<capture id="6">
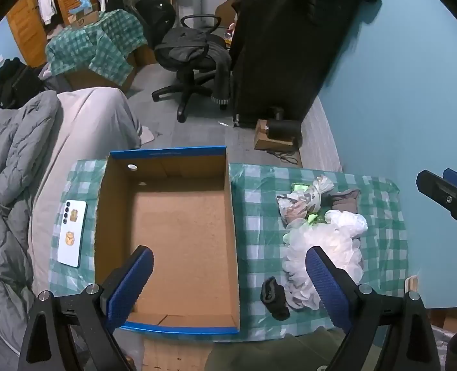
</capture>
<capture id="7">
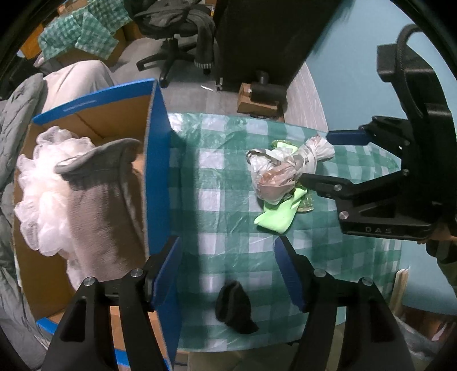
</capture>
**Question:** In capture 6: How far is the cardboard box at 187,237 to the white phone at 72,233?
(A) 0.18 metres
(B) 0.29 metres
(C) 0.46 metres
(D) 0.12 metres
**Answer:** (B) 0.29 metres

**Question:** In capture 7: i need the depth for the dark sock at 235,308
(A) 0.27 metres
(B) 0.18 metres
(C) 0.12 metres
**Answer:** (B) 0.18 metres

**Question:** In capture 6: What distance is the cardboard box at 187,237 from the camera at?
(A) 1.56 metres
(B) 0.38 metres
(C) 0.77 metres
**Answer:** (B) 0.38 metres

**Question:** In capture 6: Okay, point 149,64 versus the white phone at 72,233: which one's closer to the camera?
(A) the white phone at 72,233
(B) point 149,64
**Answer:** (A) the white phone at 72,233

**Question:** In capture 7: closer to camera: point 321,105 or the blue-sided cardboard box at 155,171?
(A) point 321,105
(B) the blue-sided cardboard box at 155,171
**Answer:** (B) the blue-sided cardboard box at 155,171

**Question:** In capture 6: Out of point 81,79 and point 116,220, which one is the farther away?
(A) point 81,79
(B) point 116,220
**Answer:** (A) point 81,79

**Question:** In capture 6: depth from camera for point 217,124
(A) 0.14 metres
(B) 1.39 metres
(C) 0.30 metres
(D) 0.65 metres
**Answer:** (B) 1.39 metres

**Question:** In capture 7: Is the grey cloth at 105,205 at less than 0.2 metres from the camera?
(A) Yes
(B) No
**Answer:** (A) Yes

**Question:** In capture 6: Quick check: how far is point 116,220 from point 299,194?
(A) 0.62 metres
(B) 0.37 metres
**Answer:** (B) 0.37 metres

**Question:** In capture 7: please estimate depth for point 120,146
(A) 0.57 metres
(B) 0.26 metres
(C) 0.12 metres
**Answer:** (C) 0.12 metres

